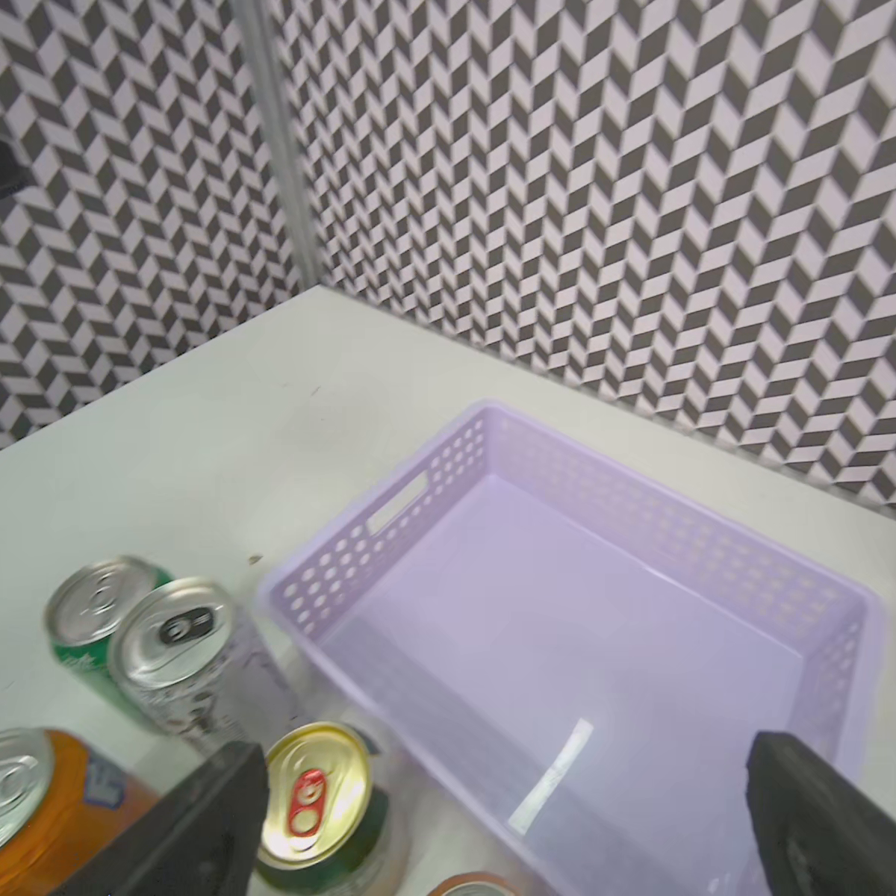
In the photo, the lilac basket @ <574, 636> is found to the right of the gripper.
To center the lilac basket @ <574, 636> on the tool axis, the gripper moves 7 cm right and 20 cm down.
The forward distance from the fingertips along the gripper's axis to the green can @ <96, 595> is 16 cm.
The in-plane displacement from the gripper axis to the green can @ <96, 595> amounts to 22 cm left and 10 cm down.
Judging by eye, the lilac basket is 39 cm from the camera.
